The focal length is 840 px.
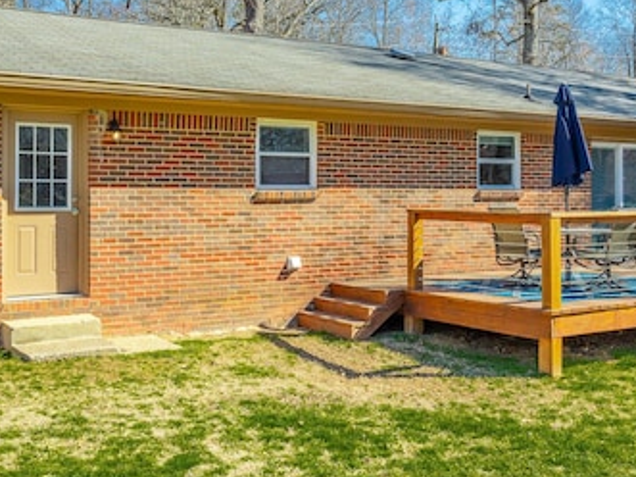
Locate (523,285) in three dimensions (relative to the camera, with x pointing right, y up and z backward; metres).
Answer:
(2.36, -0.54, -9.57)

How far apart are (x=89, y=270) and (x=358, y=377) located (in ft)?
10.1

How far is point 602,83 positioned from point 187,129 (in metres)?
9.42

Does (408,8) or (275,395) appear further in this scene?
(408,8)

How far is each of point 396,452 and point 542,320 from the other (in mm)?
2717

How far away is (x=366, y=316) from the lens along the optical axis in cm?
948

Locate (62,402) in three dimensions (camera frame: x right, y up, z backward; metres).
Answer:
(-2.00, -1.28, -6.87)

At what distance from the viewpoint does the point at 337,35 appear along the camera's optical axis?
99.6ft

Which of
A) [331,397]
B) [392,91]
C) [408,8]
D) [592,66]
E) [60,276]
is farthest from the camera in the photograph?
[592,66]

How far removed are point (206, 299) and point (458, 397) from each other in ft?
11.3

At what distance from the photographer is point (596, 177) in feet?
41.7

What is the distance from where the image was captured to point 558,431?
246 inches

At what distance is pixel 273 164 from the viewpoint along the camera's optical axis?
9.98 m

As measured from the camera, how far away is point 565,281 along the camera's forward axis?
9044 mm

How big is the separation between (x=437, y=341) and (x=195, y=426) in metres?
3.80

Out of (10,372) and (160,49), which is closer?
(10,372)

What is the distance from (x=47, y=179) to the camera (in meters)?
8.96

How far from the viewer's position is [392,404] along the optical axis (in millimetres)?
6999

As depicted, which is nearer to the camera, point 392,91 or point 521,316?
point 521,316

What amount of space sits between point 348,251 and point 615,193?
488 centimetres

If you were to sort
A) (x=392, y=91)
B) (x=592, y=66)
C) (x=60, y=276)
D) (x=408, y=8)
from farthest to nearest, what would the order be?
1. (x=592, y=66)
2. (x=408, y=8)
3. (x=392, y=91)
4. (x=60, y=276)

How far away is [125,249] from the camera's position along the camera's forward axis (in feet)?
29.8

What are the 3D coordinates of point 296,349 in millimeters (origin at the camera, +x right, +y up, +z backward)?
(-212, -1154, -8979)
